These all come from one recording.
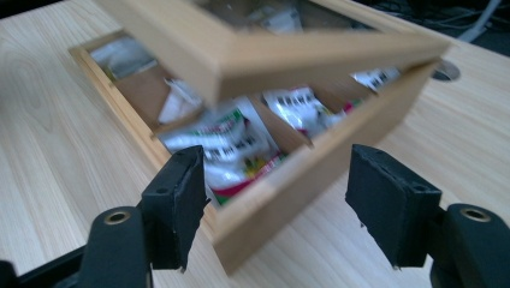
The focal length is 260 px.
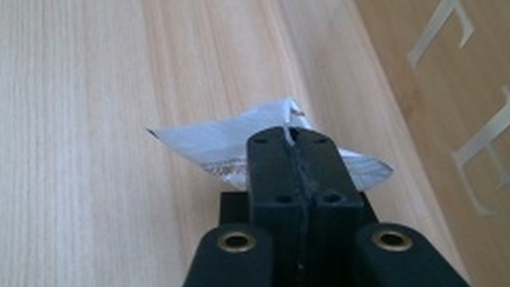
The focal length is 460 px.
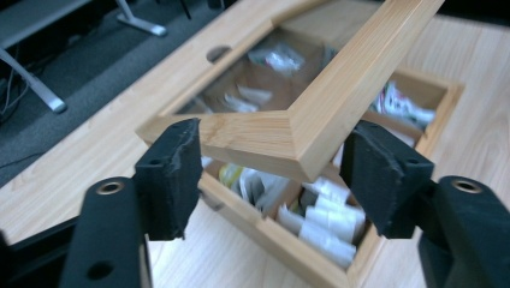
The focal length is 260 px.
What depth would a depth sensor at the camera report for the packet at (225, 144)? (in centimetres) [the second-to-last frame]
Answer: 13.2 cm
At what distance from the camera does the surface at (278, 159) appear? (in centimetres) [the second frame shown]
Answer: 9.4 cm
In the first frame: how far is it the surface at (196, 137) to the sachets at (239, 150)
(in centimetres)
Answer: 2.8 cm
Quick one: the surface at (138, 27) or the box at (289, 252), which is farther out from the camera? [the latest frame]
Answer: the surface at (138, 27)
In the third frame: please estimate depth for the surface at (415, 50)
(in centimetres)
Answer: 39.7 cm
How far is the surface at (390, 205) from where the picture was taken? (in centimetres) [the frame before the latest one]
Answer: 16.8 cm
